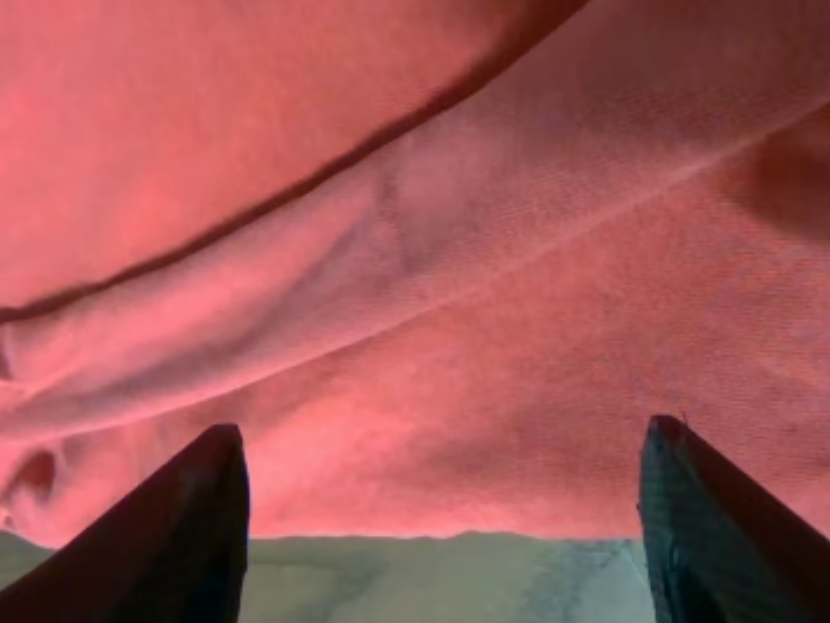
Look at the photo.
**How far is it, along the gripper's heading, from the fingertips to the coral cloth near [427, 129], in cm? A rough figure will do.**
7 centimetres.

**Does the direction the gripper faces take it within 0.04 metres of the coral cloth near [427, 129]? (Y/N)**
Y.

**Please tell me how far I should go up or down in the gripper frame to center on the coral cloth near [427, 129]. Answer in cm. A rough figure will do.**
Up 2 centimetres.

